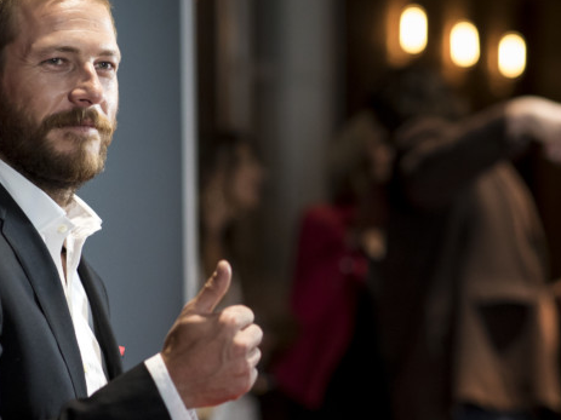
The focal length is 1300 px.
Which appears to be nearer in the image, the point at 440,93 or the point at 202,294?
the point at 202,294

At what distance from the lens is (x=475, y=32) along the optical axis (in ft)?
31.6

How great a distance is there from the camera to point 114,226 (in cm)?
142

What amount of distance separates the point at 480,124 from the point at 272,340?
127 cm

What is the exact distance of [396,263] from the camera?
3.21 m

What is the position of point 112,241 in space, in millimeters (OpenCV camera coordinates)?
(-182, 34, 1400)

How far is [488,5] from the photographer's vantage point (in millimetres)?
10315

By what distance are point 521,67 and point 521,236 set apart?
7677mm

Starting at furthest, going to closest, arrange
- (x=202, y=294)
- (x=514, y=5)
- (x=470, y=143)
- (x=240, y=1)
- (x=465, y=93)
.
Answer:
(x=514, y=5)
(x=465, y=93)
(x=240, y=1)
(x=470, y=143)
(x=202, y=294)

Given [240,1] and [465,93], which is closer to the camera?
[240,1]

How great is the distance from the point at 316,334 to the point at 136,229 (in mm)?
2047

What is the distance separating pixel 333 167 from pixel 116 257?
2.36m

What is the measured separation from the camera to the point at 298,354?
3477 millimetres

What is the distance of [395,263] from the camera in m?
3.21

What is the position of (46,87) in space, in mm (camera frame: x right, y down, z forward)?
(-209, -109, 1161)

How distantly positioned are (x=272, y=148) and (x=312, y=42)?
654mm

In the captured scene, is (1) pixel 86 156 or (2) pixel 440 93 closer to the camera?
(1) pixel 86 156

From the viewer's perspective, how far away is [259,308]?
569 cm

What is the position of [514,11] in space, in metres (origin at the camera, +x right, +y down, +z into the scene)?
(1.96, -1.67, 11.02)

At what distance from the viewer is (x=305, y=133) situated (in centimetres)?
734

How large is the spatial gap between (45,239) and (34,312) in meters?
0.09

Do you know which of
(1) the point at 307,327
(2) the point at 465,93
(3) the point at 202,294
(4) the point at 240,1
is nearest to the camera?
(3) the point at 202,294

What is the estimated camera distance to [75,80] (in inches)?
45.9
